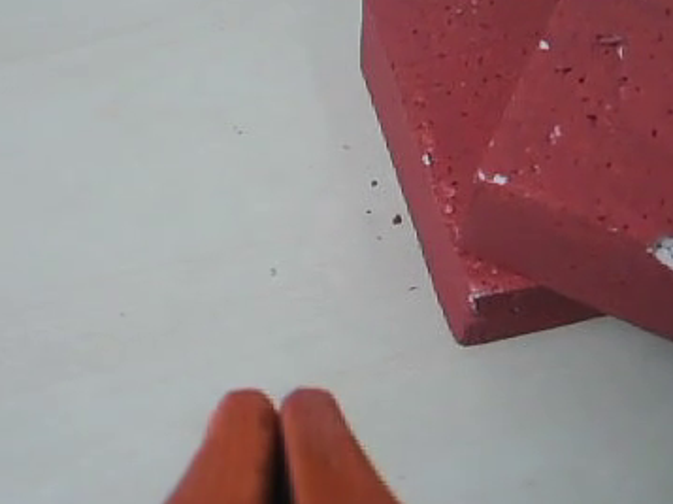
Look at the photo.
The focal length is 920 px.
Camera-to-point at x=449, y=255 range (cm)? Tell me briefly.
Answer:
Roughly 28.3 cm from the viewpoint.
Can you estimate how far the point at x=449, y=255 is from the point at x=300, y=150 (cm)? Tell me briefly.
Answer:
Estimated: 8.4 cm.
Find the distance between the point at x=281, y=314 and the point at x=594, y=293. I need it in cm. Tell me briefly.
Answer:
Approximately 10.6 cm.
Is the point at x=328, y=129 at a shallower depth than the point at x=594, y=293?
Answer:
No
How much distance separates the camera from the point at x=117, y=340 (cm)? Tell me briefly.
Answer:
Around 31.1 cm.
